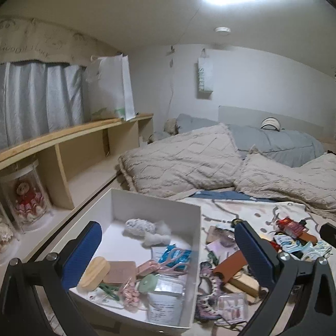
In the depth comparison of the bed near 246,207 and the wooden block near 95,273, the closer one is the wooden block.
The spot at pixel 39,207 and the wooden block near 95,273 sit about 32.8 cm from each other.
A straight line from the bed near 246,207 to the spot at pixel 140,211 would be 40.7 cm long.
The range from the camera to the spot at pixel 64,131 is 43.8 cm.
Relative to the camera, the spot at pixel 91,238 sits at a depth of 8.8 cm.
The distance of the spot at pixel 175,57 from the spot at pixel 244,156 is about 97.6 cm.
